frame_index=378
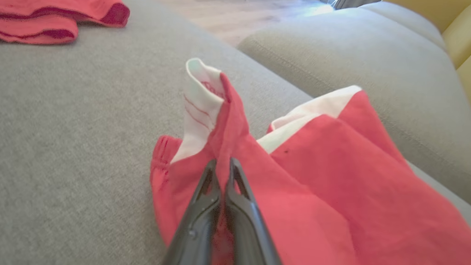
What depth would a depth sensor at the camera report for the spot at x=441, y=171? ~0.391 metres
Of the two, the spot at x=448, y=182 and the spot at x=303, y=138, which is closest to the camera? the spot at x=303, y=138
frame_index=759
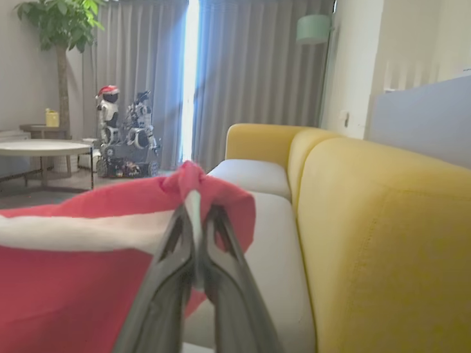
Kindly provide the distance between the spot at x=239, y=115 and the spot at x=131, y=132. ~1.293 metres
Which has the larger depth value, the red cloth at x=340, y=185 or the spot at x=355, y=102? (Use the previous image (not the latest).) the spot at x=355, y=102
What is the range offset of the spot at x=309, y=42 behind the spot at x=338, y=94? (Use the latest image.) ~0.555 metres
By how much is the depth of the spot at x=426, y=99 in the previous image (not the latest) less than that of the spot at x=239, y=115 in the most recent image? 3.355 metres
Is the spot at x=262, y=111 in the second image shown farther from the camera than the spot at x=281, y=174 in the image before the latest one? yes
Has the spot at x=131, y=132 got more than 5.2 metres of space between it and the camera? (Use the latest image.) no
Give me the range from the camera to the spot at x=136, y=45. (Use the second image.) ~3.838 metres
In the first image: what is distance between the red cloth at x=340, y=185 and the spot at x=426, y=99 ~0.482 metres
